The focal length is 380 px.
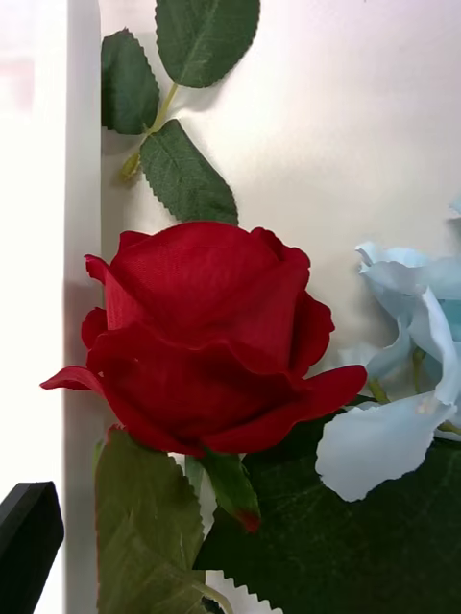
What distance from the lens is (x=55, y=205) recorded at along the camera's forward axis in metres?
0.131

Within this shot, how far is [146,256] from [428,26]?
160 mm

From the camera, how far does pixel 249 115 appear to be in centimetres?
16.5

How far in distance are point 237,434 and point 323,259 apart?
87mm

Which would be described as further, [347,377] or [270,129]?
[270,129]

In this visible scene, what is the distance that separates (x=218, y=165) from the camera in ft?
0.545

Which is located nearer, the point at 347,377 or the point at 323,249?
the point at 347,377

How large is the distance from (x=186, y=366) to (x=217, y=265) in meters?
0.025

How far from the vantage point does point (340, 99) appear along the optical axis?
15.9 cm

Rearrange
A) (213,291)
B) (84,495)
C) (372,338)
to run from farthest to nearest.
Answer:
(372,338) > (84,495) > (213,291)

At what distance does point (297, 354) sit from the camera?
0.113m

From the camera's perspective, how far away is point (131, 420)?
0.089m

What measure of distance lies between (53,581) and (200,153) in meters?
0.166

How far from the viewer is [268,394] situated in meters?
0.097

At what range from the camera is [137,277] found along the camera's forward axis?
3.69 inches

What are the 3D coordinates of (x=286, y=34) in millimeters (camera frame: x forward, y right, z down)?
(165, 26, -121)

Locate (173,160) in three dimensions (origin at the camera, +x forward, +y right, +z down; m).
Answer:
(0.162, -0.024, -0.063)

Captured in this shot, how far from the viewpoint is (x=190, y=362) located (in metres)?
0.086

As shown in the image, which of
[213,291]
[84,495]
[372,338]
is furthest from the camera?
[372,338]

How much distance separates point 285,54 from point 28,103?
117mm

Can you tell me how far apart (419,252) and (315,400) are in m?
0.087

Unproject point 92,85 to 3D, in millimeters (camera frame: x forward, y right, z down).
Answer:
(146, -53, -87)

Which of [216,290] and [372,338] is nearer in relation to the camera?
[216,290]
